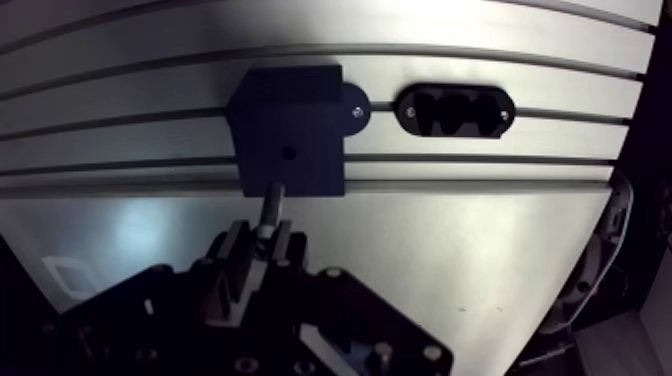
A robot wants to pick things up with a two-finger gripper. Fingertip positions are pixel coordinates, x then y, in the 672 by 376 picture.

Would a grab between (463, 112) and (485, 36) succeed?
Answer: No

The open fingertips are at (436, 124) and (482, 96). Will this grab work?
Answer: No

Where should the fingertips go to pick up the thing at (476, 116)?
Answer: [[457, 147], [460, 70]]

